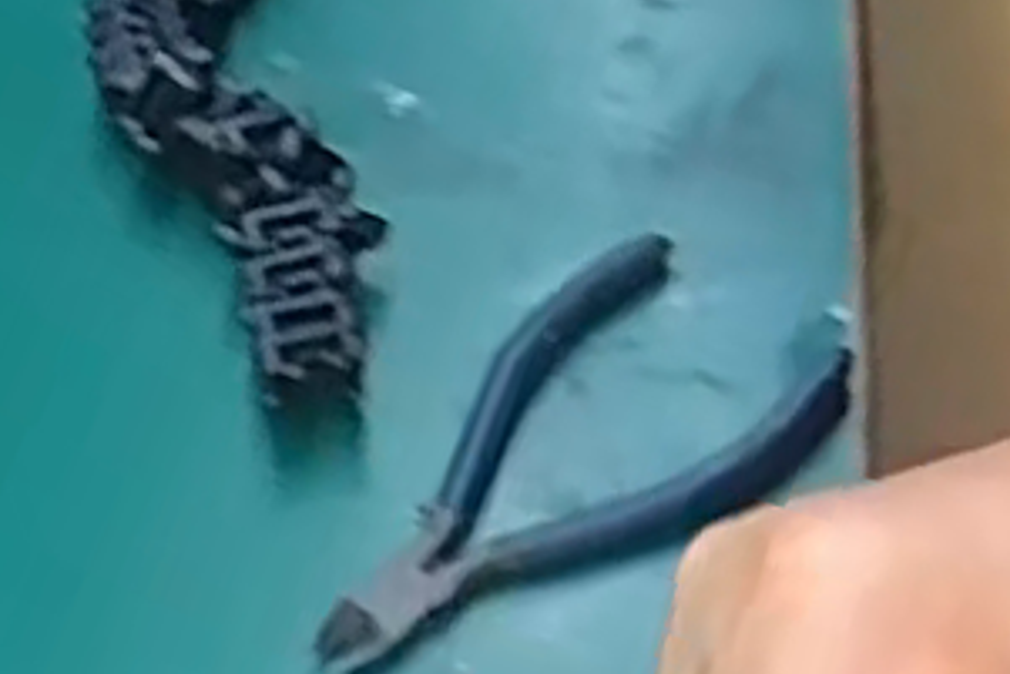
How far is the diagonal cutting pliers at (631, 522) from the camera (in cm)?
38.5
